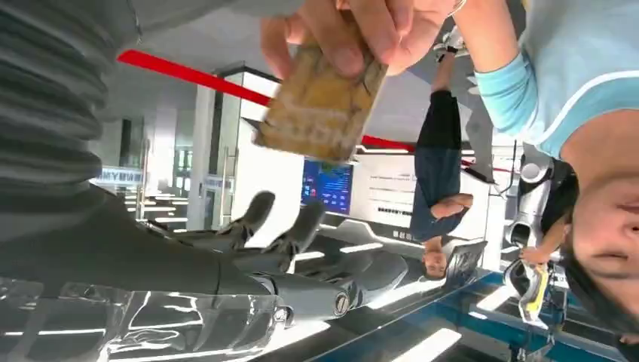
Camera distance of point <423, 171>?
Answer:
roughly 2.26 m
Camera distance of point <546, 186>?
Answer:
roughly 1.29 m
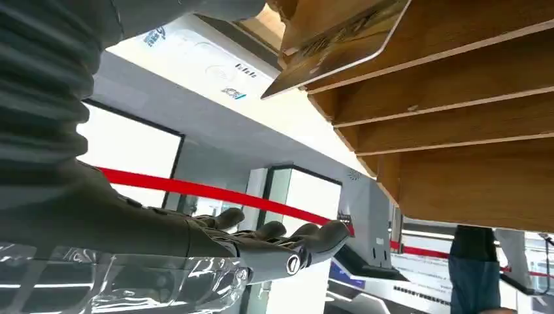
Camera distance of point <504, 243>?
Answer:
roughly 2.64 m
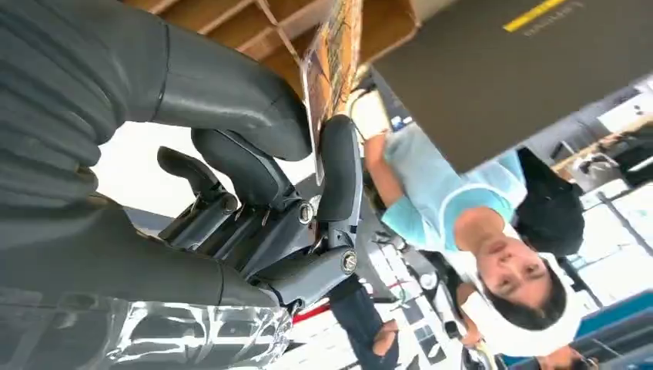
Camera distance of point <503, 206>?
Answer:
roughly 0.89 m
